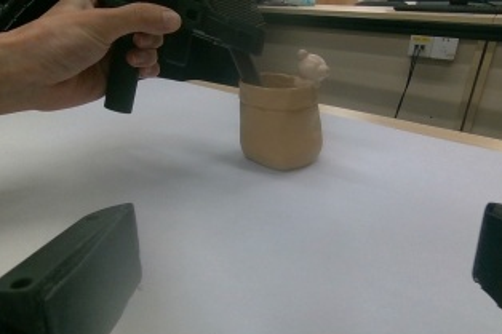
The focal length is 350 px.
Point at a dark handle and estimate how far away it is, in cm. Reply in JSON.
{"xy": [123, 75], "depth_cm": 29.4}
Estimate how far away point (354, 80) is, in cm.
153.1
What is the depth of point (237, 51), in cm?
32.4
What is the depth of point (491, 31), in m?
1.103
